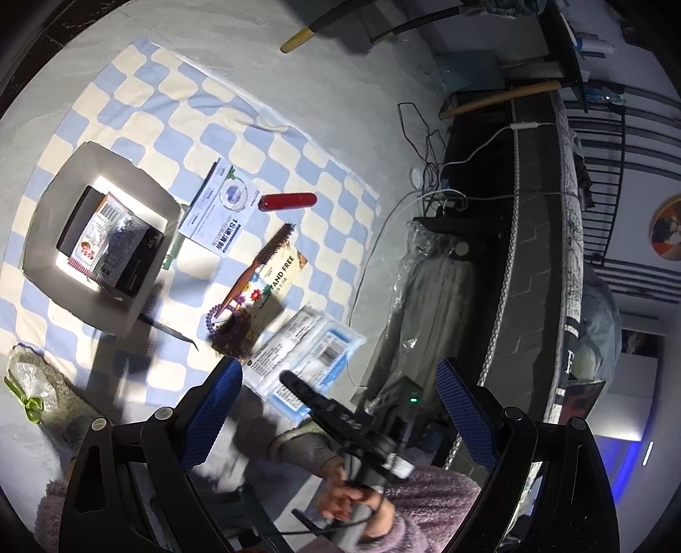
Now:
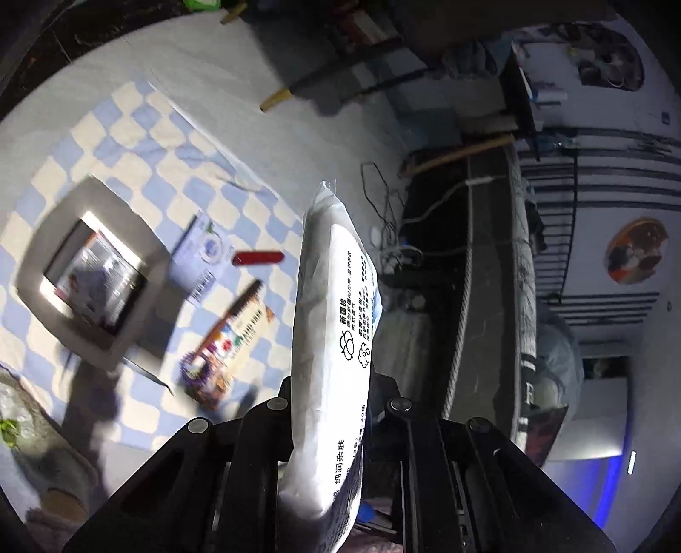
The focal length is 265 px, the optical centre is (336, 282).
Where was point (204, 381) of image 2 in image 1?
[232, 334]
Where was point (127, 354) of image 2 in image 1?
[149, 314]
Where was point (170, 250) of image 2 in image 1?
[189, 201]
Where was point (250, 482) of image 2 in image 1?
on the gripper
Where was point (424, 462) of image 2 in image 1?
on the gripper
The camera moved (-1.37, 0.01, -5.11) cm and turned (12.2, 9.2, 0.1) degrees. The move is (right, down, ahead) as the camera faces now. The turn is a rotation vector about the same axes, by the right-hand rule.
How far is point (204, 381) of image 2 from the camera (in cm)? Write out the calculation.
Same point in image 1: (232, 334)
Lens distortion: too large to triangulate
Depth by eye ≈ 52.8 cm
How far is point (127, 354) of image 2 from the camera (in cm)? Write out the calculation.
Same point in image 1: (149, 314)
Lens distortion: too large to triangulate
Depth by eye ≈ 40.1 cm
